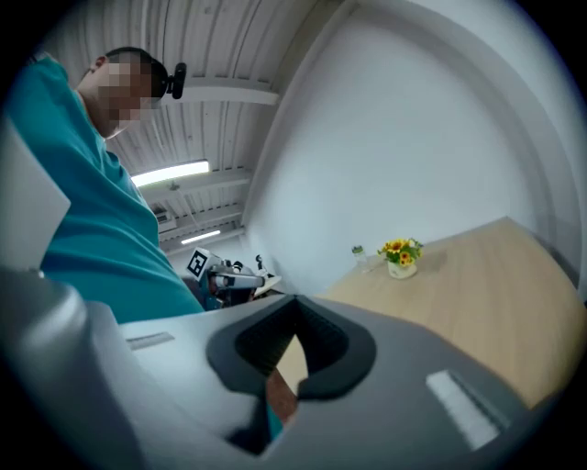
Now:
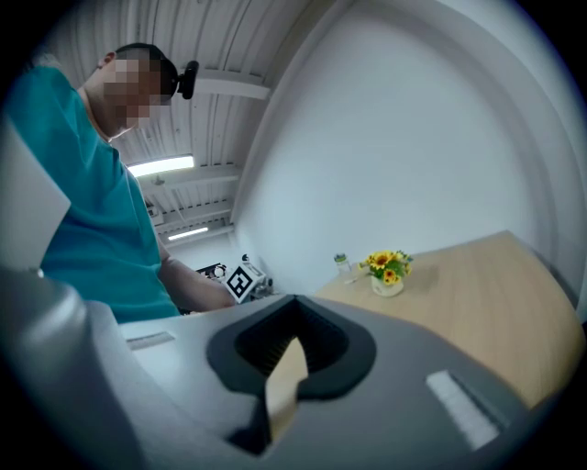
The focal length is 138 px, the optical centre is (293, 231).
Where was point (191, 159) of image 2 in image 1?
[204, 164]
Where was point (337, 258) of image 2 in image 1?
[354, 249]
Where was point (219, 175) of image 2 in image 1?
[231, 179]
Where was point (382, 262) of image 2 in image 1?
[397, 247]
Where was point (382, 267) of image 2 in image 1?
[397, 251]
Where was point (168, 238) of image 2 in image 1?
[181, 242]
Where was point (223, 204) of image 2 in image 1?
[234, 207]
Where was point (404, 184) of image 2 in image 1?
[412, 179]
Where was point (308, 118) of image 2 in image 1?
[318, 122]
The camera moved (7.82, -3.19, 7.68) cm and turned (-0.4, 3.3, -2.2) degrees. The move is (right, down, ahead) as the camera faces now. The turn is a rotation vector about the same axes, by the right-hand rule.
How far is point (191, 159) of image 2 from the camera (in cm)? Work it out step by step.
Match in image 1: (204, 164)
Lens distortion: too large to triangulate
Depth ≈ 131.0 cm
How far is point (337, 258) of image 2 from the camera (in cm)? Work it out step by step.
Match in image 1: (354, 249)
Lens distortion: small
With the camera's turn undone = (354, 249) rotated by (0.4, -3.3, 2.2) degrees = (344, 250)
Shift in y = 250 - 258 = -8 px, too small to triangulate
Depth ≈ 75.2 cm
